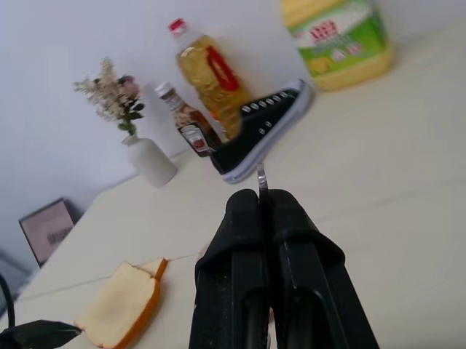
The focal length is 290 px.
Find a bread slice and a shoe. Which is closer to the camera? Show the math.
Bread slice: pixel (119, 314), depth ≈ 39.3 cm
Shoe: pixel (267, 116), depth ≈ 54.2 cm
Compare the depths: 39.3 < 54.2
Closer: bread slice
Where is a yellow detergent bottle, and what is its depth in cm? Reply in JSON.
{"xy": [338, 35], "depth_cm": 48.6}
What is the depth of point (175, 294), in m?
0.396
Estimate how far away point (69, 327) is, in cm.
24.2
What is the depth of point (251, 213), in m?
0.077
